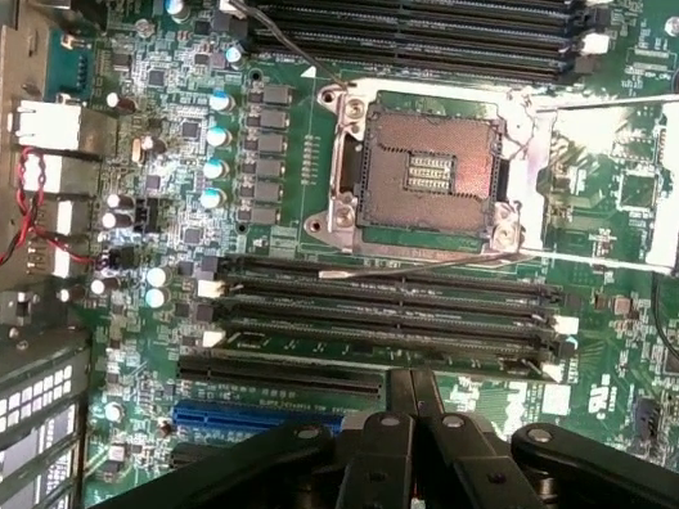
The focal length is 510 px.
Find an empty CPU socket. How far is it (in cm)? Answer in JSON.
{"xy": [425, 166], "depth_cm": 22.0}
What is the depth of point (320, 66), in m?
0.216
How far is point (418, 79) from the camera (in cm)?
22.0
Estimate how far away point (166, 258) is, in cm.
22.4
